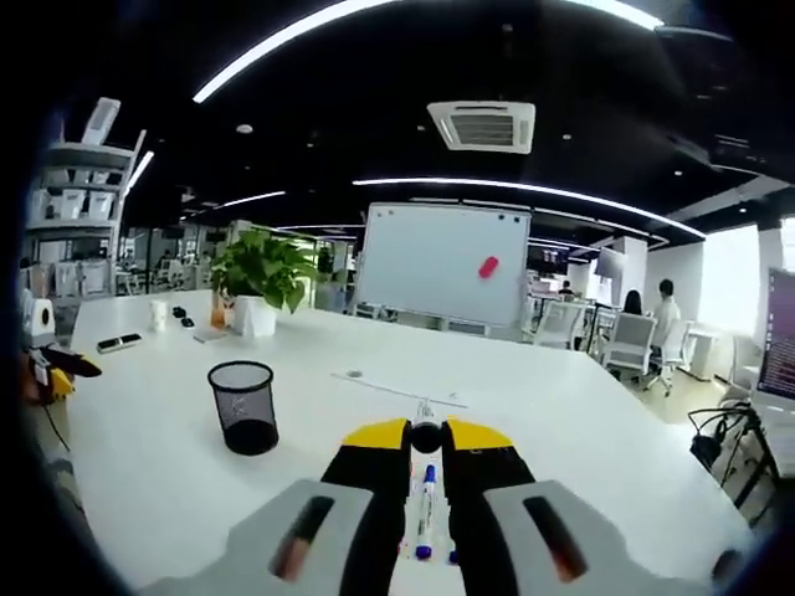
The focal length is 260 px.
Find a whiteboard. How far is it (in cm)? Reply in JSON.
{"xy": [424, 255], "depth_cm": 136.4}
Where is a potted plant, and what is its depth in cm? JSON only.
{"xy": [261, 267], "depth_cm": 63.1}
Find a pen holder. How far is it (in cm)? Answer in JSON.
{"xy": [257, 435], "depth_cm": 24.5}
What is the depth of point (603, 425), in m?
0.367
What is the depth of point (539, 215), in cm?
507.7
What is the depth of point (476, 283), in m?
1.287
